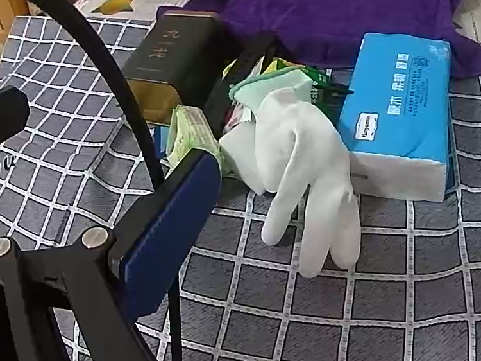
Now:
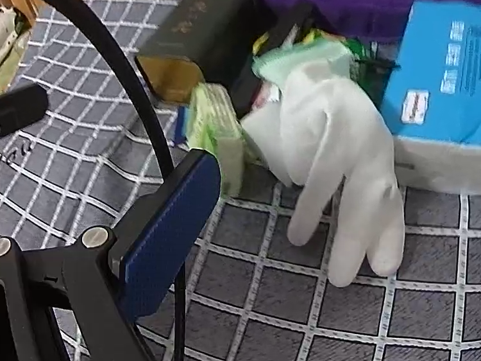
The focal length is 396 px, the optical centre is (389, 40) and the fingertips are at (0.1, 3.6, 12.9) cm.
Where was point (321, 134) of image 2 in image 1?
[290, 150]
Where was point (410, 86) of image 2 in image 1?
[362, 109]
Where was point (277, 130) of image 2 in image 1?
[251, 147]
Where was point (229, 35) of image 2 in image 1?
[201, 61]
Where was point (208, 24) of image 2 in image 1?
[181, 50]
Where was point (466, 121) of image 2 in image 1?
[410, 138]
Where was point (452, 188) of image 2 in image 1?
[399, 195]
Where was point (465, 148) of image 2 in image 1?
[410, 161]
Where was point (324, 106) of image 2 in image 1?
[292, 127]
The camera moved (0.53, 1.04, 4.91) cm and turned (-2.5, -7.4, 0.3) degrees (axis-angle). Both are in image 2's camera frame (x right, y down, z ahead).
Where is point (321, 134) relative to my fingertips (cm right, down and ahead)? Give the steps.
Same point in image 1: (290, 150)
Lens distortion: too large to triangulate
Depth ≈ 21.4 cm
Right of the camera ≈ -3.8 cm
Down from the camera ≈ 5.2 cm
Offset = (right, down, depth) - fingertips = (-3.8, 5.2, 21.4) - (0.1, 3.6, 12.9) = (-3.9, 1.6, 8.5) cm
Between the fingers? no
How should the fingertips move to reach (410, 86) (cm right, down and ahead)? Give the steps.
Same point in image 1: (362, 109)
Lens distortion: small
Without the rotation = (362, 109) rotated by (2.5, 7.4, -0.3) degrees = (414, 91)
Disparity in y = 91 - 86 = 5 px, too small to triangulate
Depth ≈ 26.6 cm
Right of the camera = (x - centre x) × depth / focal length = (410 - 389) × 26.6 / 396 = 1.4 cm
Down from the camera = (y - centre y) × depth / focal length = (86 - 40) × 26.6 / 396 = 3.1 cm
Offset = (right, down, depth) - fingertips = (1.4, 3.1, 26.6) - (0.1, 3.6, 12.9) = (1.3, -0.5, 13.7) cm
Between the fingers? no
